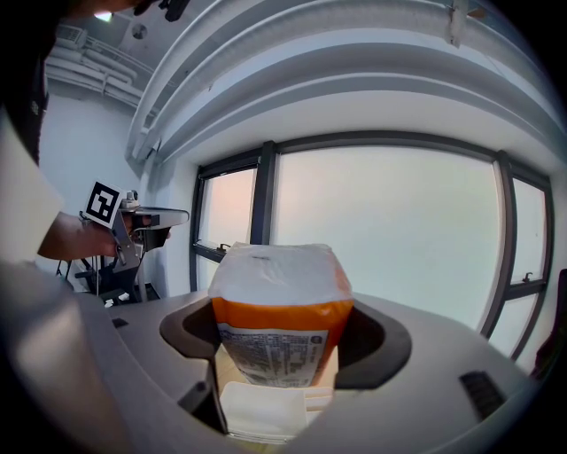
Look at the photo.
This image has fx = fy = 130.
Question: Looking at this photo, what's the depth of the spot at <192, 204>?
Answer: Roughly 1270 mm.

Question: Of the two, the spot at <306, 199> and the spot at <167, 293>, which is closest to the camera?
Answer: The spot at <306, 199>.

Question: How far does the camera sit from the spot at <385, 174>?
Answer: Roughly 603 mm.

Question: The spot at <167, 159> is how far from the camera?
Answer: Roughly 1262 mm.

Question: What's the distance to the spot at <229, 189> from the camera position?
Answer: Roughly 1106 mm.

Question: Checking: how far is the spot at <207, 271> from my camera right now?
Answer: Roughly 1247 mm.

